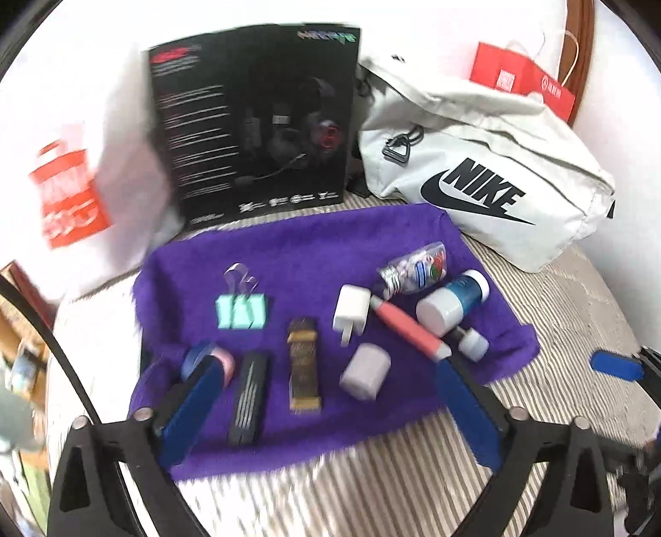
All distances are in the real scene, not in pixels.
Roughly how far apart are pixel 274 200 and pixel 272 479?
0.962 feet

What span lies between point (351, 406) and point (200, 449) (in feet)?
0.40

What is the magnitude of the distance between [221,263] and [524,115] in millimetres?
406

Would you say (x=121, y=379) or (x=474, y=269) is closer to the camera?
(x=121, y=379)

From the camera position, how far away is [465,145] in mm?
255

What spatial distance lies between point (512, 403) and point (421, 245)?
203 mm

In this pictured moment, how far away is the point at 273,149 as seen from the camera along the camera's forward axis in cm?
26.1

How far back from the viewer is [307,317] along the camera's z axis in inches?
8.66

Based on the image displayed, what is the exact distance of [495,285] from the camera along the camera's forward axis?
227 mm

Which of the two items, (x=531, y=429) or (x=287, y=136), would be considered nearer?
(x=531, y=429)

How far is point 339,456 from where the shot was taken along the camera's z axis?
0.520 ft

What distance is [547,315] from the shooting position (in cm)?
24.9

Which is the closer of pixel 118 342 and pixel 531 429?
pixel 531 429

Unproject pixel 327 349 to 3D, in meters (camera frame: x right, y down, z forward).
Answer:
(-0.002, 0.067, 0.212)

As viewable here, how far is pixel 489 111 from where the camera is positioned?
0.762ft

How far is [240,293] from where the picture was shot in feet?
0.79

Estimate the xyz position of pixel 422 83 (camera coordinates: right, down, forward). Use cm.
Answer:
(9.5, -19.4, 21.2)

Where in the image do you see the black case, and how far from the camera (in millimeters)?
(248,400), 169 millimeters

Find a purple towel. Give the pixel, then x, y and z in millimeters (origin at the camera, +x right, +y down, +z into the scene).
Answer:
(301, 261), at (-30, -8, 270)
